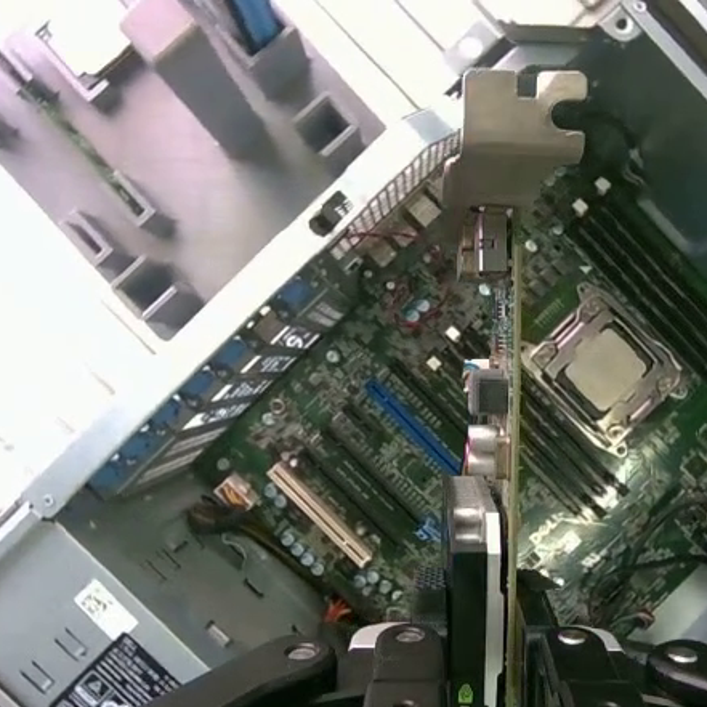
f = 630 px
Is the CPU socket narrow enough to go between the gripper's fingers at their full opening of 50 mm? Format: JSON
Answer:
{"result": false}
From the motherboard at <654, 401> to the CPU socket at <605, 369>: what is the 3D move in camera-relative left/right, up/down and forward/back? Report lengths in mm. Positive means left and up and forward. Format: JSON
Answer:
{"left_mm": 34, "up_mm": 21, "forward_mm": -5}
